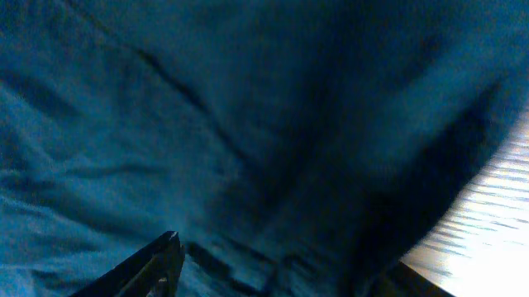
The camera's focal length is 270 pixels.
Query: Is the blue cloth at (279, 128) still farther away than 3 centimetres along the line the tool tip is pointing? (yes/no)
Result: No
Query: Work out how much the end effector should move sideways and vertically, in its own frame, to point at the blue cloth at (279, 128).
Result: Right by 0.6 centimetres and up by 3.8 centimetres
